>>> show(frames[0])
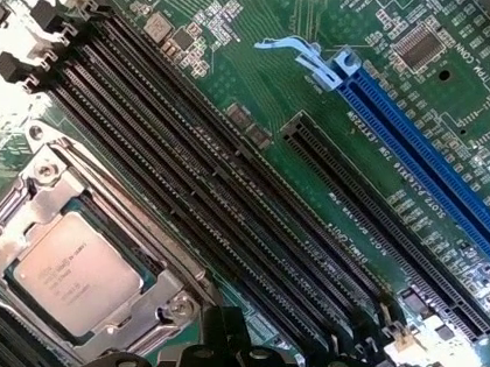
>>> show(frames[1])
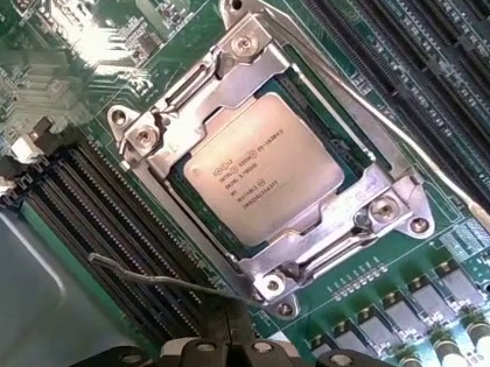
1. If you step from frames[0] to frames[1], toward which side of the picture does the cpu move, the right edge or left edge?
right edge
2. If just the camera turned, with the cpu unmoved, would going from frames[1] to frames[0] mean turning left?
no
